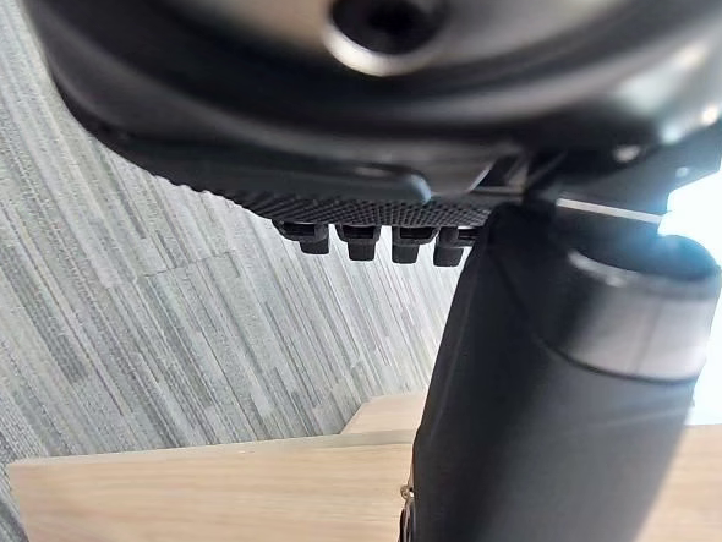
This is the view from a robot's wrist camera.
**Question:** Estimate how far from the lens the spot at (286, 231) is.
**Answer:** As far as I can tell, the spot at (286, 231) is 0.129 metres from the camera.

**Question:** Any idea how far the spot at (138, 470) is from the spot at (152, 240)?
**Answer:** The real-world distance between the spot at (138, 470) and the spot at (152, 240) is approximately 0.575 metres.

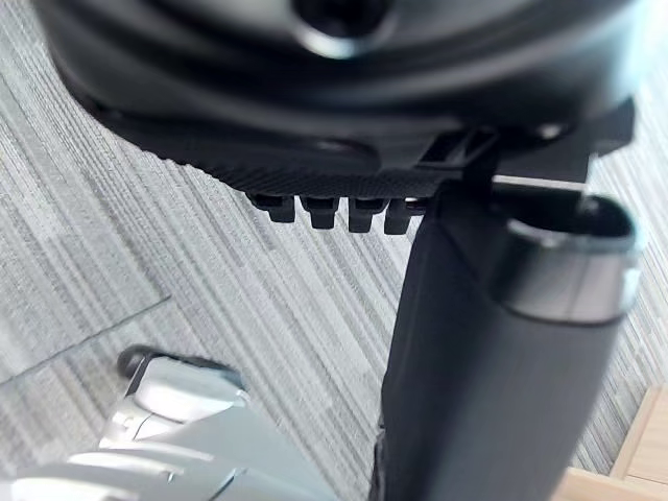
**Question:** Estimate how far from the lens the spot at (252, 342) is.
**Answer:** As far as I can tell, the spot at (252, 342) is 0.568 metres from the camera.

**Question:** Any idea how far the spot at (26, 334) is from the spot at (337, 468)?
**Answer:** The real-world distance between the spot at (26, 334) and the spot at (337, 468) is approximately 0.545 metres.

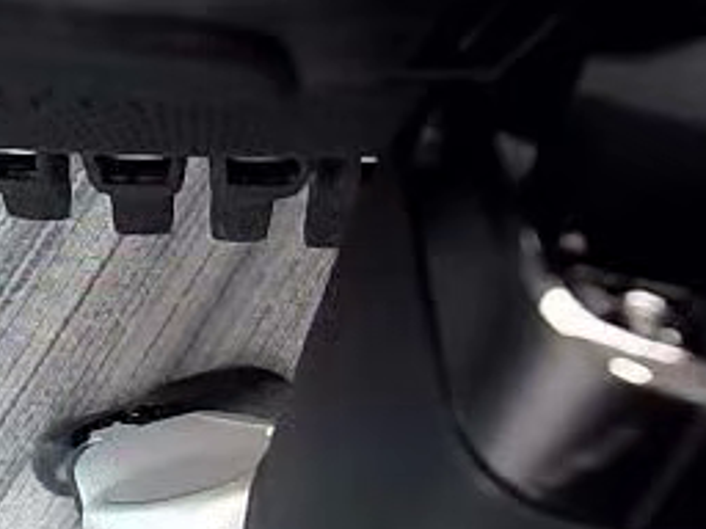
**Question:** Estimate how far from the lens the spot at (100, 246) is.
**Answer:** As far as I can tell, the spot at (100, 246) is 0.588 metres from the camera.

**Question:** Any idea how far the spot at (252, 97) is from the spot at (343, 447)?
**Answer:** The real-world distance between the spot at (252, 97) and the spot at (343, 447) is approximately 0.028 metres.

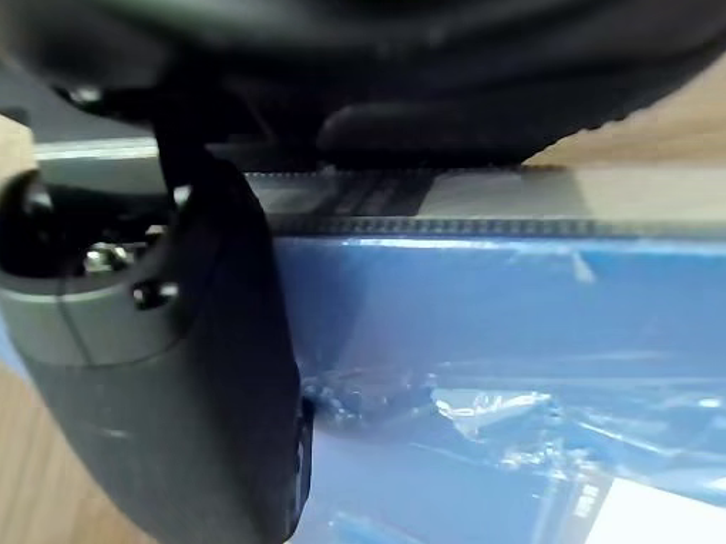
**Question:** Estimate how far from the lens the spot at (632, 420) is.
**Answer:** As far as I can tell, the spot at (632, 420) is 0.074 metres from the camera.

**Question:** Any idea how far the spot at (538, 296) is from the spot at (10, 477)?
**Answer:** The real-world distance between the spot at (538, 296) and the spot at (10, 477) is approximately 0.326 metres.

